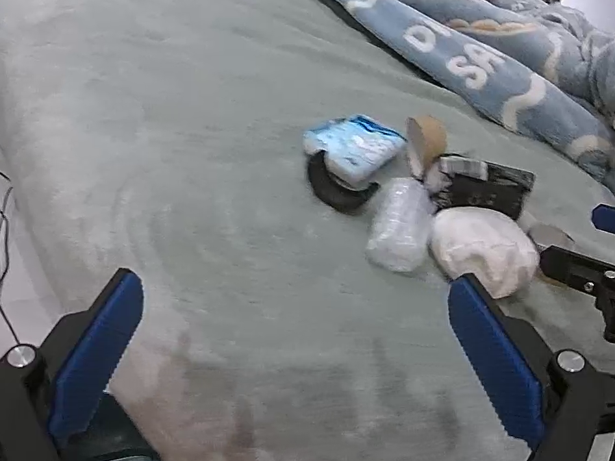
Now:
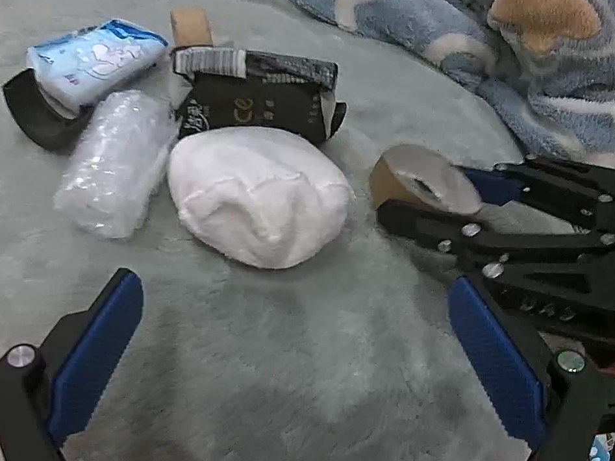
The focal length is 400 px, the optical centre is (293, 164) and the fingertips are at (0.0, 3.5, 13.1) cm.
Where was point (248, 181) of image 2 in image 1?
[487, 243]
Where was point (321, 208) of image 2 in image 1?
[522, 264]
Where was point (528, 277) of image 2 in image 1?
out of view
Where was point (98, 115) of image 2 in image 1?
[389, 192]
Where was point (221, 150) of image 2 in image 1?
[473, 223]
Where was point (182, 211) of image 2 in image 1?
[444, 256]
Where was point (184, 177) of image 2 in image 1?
[447, 236]
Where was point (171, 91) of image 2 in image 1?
[428, 180]
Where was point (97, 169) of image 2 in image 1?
[399, 228]
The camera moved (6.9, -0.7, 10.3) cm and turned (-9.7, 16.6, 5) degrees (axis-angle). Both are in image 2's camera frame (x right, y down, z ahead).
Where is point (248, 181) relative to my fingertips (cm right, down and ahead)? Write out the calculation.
In image 1: (487, 243)
Lens distortion: too large to triangulate
Depth by eye: about 14.3 cm
Right of the camera = (x - centre x) * depth / focal length = (248 - 293) * 14.3 / 400 = -1.6 cm
Down from the camera = (y - centre y) * depth / focal length = (181 - 164) * 14.3 / 400 = 0.6 cm
From the fingertips = (right, down, depth) - fingertips = (-1.6, 0.6, 14.3) - (0.0, 3.5, 13.1) = (-1.6, -2.9, 1.2) cm
If I closed now, would that point be between the fingertips? no
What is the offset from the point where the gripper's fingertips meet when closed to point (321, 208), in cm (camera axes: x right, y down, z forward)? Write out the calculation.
In image 1: (522, 264)
Lens distortion: too large to triangulate
Depth by eye: about 15.0 cm
Right of the camera = (x - centre x) * depth / focal length = (321 - 293) * 15.0 / 400 = 1.1 cm
Down from the camera = (y - centre y) * depth / focal length = (208 - 164) * 15.0 / 400 = 1.6 cm
From the fingertips = (right, down, depth) - fingertips = (1.1, 1.6, 15.0) - (0.0, 3.5, 13.1) = (1.1, -1.9, 1.9) cm
If I closed now, would that point be between the fingertips? no
